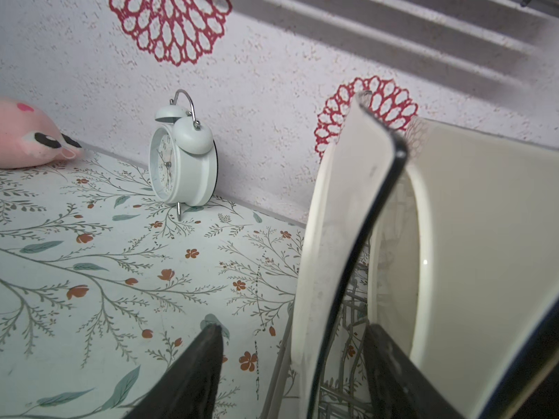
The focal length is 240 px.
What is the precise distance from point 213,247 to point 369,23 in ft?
1.194

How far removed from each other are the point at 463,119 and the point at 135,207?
506 millimetres

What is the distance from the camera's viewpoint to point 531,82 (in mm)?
301

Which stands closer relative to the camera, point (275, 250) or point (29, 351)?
point (29, 351)

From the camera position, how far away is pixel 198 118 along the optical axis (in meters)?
0.431

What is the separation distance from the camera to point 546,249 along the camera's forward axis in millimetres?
63

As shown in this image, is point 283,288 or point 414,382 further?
point 283,288

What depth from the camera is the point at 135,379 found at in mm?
191

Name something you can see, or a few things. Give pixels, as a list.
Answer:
- end plate [346,203]

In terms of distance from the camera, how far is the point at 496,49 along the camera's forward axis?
0.294m

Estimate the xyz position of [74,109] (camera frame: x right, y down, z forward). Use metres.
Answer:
(-0.396, -0.183, 0.476)

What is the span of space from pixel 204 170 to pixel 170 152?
0.059 meters

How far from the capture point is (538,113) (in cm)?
31.4

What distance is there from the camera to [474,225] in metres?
0.090

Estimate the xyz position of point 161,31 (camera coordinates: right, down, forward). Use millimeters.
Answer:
(-188, -268, 382)

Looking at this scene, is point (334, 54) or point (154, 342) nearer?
point (154, 342)

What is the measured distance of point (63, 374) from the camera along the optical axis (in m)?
0.184
